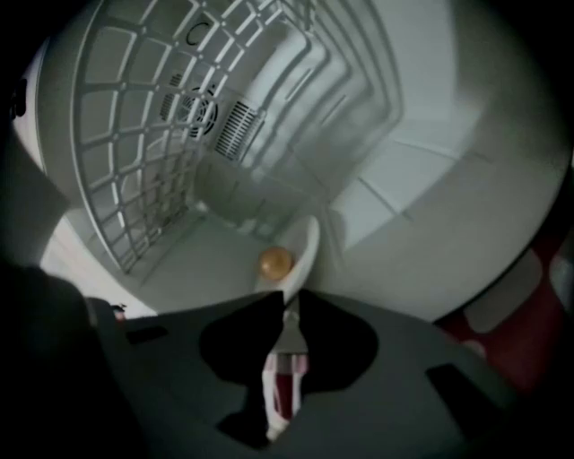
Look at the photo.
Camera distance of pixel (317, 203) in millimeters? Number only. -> 220
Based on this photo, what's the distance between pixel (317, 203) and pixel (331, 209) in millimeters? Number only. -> 52
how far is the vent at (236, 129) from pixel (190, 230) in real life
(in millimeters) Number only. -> 190
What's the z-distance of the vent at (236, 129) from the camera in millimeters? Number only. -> 172
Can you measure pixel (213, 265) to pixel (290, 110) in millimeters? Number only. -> 266
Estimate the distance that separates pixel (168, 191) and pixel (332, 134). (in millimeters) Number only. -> 244
